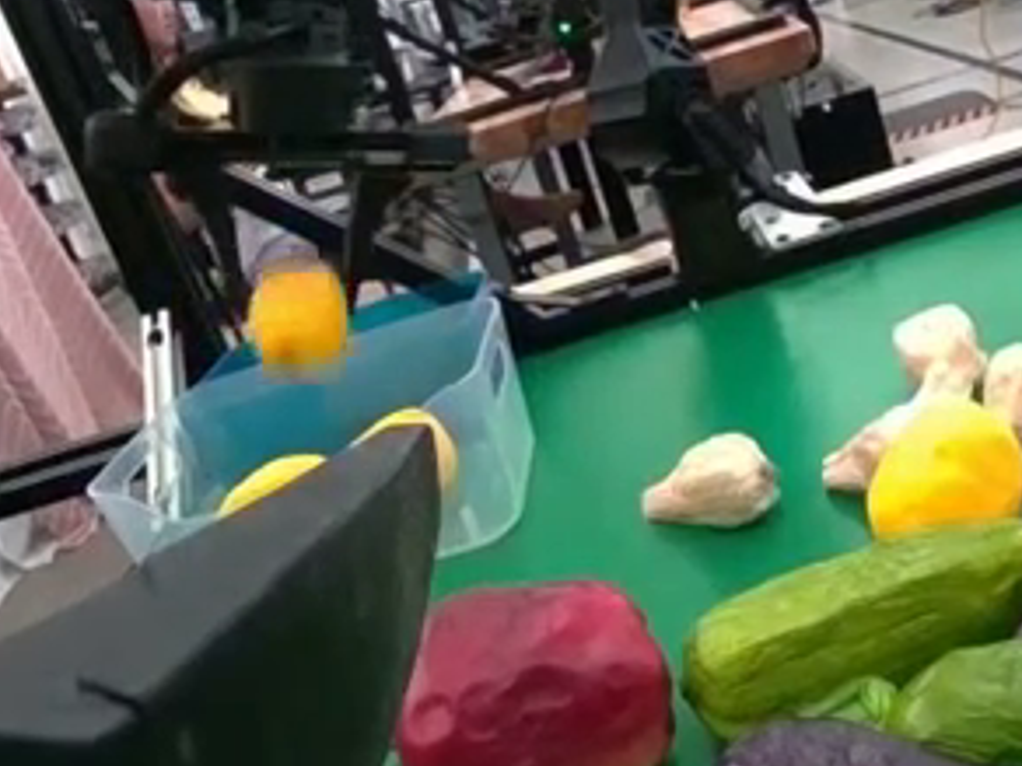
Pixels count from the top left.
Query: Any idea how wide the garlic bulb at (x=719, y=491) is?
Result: 0.050 m
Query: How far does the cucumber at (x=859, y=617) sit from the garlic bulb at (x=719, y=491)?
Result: 0.162 m
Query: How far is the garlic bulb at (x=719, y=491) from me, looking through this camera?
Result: 0.499 m
